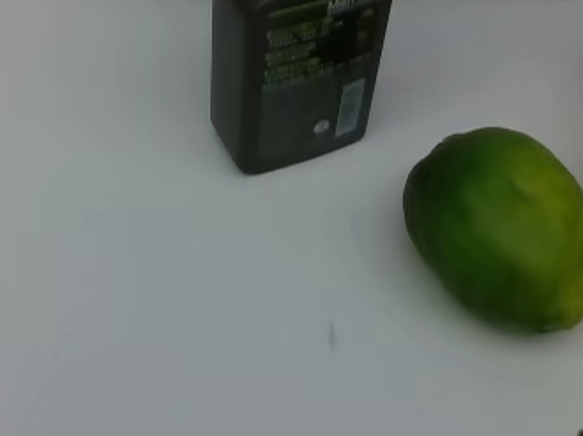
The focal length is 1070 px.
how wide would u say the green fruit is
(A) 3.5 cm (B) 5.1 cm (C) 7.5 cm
(B) 5.1 cm

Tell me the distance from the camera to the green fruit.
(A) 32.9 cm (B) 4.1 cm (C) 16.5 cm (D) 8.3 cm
(A) 32.9 cm

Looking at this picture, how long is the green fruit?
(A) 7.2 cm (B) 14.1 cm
(A) 7.2 cm

